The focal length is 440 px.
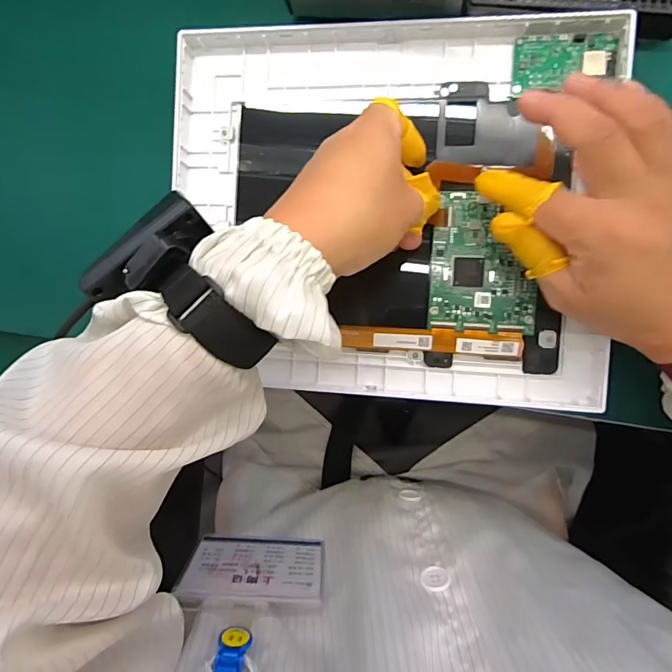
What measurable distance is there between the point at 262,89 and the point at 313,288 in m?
0.20

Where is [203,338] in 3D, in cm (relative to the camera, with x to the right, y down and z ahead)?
(-5.9, 0.1, 19.5)

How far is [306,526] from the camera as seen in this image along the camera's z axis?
0.38m

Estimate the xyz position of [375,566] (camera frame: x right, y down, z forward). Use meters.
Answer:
(0.026, 0.156, 0.298)

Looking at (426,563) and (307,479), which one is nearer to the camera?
(426,563)

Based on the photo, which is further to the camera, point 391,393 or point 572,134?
point 391,393

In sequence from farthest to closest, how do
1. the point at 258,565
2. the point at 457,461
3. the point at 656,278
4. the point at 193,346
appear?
the point at 457,461 > the point at 258,565 > the point at 656,278 > the point at 193,346

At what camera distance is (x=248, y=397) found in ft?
0.80

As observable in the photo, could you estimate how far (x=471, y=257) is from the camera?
0.30 m

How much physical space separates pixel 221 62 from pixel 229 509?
1.478 feet

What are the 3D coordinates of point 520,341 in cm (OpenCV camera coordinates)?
(12.4, 0.4, 29.5)

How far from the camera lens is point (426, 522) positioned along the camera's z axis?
0.34 metres

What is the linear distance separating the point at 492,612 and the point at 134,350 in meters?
0.25

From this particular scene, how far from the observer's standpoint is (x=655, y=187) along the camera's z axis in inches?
8.57

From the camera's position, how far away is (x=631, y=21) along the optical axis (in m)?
0.28

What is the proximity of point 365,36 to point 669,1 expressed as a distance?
0.644ft

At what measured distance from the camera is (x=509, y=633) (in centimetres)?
24.5

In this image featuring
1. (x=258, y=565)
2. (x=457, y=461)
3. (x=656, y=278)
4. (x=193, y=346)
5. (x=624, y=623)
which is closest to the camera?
(x=193, y=346)

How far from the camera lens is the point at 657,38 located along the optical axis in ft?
0.99

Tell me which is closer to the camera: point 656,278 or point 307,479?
point 656,278

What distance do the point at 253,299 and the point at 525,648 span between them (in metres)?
0.23

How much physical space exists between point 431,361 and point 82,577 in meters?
0.23

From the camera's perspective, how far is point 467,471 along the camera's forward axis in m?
0.48
